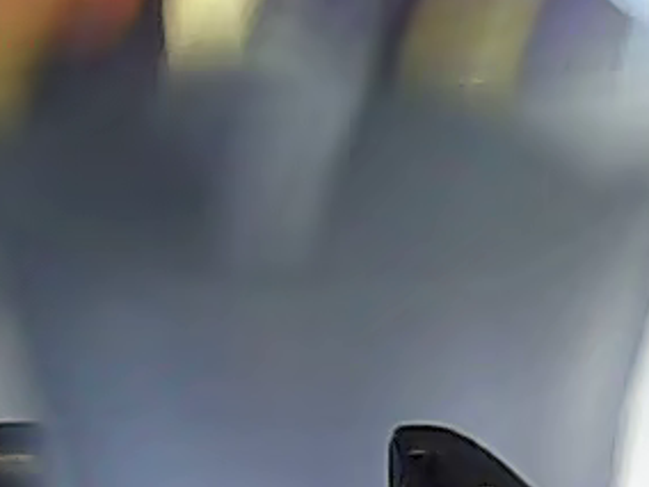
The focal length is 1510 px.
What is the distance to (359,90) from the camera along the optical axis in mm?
359

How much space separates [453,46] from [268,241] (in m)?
0.081

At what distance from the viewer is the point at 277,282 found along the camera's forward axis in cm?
31.1

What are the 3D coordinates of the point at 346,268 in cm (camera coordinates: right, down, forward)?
(0.4, 0.5, 31.2)

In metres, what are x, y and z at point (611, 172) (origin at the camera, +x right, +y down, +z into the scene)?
(0.063, -0.015, 0.329)

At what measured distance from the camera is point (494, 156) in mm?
337

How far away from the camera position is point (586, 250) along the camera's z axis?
31.0cm

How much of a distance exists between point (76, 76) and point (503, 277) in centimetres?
12.6

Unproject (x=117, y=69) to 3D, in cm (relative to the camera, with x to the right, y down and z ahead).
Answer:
(-5.1, -4.3, 36.9)

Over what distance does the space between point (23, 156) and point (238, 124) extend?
0.051m

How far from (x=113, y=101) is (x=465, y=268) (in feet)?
0.337

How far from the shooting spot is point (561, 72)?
0.362 metres

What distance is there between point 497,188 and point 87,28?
110mm

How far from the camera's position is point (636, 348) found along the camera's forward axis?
0.948 ft

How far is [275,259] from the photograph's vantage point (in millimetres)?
315

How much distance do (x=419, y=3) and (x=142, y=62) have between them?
70 mm

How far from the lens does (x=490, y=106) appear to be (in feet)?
1.153

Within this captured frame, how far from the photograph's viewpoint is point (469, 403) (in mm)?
283
